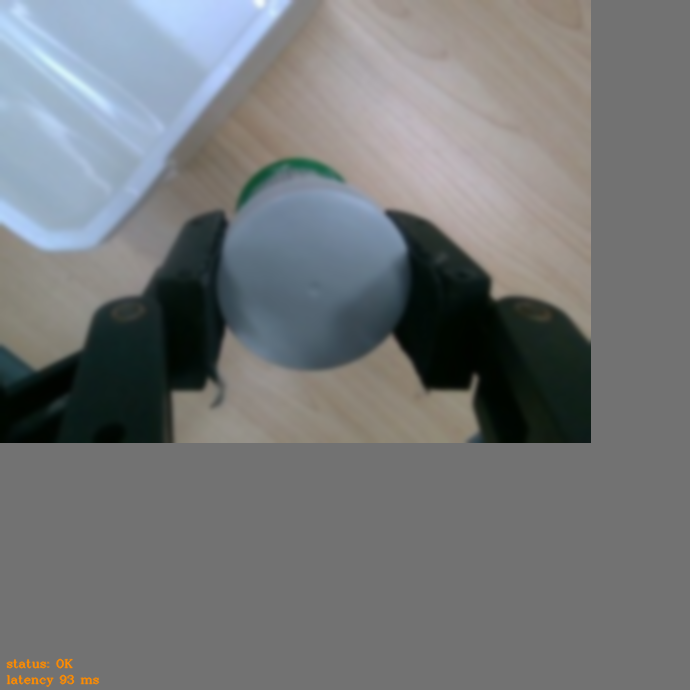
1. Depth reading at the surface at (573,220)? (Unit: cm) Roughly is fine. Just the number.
27
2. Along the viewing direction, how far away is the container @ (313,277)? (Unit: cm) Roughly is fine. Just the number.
8
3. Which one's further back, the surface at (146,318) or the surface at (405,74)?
surface at (405,74)
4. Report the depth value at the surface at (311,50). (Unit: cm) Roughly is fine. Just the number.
24
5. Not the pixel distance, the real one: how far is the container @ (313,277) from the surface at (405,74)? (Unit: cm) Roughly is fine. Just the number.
20
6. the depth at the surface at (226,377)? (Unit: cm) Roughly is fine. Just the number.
29
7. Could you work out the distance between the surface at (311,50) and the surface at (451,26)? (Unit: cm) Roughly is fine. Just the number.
8
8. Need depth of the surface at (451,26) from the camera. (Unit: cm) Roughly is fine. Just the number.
24
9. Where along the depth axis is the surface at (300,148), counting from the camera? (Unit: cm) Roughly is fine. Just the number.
25
